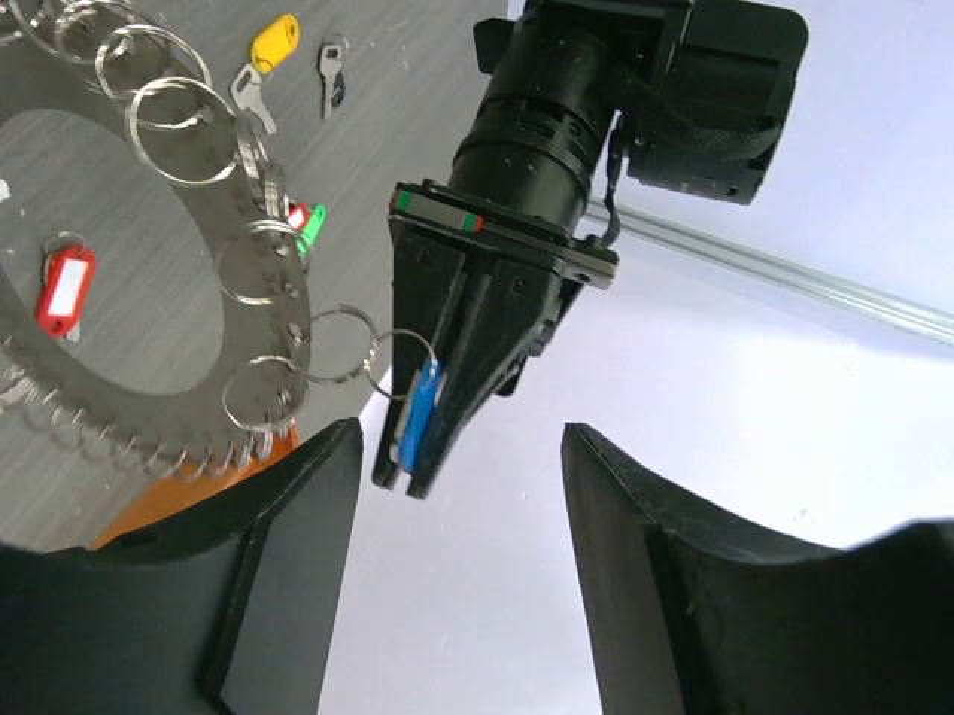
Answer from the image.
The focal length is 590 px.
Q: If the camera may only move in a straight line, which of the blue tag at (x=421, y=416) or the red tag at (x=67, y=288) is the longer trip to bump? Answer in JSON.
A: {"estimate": "the red tag"}
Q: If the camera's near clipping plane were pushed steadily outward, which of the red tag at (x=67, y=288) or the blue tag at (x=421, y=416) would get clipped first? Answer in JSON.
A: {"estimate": "the blue tag"}
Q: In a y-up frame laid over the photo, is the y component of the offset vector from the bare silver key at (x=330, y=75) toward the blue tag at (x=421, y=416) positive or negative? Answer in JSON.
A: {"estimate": "negative"}
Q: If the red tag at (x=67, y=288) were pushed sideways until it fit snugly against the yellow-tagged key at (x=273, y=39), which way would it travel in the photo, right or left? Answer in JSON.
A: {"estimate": "right"}
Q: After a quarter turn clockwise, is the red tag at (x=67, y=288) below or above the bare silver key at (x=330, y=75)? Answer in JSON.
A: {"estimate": "above"}
